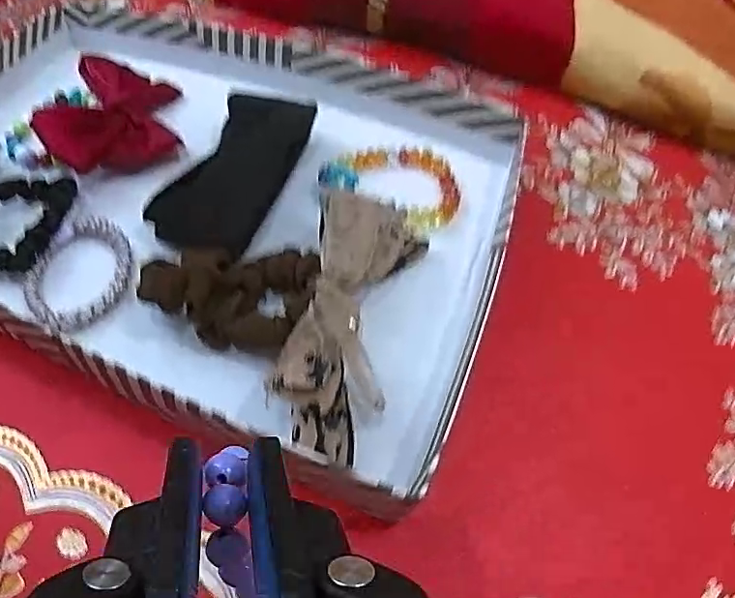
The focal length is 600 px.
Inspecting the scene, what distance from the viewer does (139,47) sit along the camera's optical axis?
1.197 feet

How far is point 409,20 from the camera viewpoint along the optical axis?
39.2 cm

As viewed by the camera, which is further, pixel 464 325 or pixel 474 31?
pixel 474 31

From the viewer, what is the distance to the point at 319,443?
0.703ft

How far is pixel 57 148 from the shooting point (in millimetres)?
271

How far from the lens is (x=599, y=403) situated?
0.269m

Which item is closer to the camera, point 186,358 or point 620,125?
point 186,358

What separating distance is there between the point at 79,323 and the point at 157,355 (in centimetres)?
4.0

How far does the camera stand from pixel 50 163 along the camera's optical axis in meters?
0.299

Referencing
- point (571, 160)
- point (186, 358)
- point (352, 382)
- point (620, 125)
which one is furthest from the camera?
point (620, 125)

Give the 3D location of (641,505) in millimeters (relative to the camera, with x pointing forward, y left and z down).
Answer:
(242, -130, 90)

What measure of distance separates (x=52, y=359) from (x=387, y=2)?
0.322 meters

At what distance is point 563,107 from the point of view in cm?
40.4

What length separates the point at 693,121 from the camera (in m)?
0.389

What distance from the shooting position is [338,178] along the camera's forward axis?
0.304 m

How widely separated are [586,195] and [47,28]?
0.378 meters

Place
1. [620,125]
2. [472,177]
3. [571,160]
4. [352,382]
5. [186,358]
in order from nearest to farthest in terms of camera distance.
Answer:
[352,382], [186,358], [472,177], [571,160], [620,125]

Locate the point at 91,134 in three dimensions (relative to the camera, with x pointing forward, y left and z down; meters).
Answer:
(0.286, 0.144, -0.090)

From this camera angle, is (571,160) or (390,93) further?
(571,160)

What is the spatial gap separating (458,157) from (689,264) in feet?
0.526

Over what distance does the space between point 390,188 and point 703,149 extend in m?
0.281

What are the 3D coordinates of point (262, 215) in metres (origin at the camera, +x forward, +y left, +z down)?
(0.279, 0.049, -0.040)

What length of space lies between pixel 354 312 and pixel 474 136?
0.543 ft
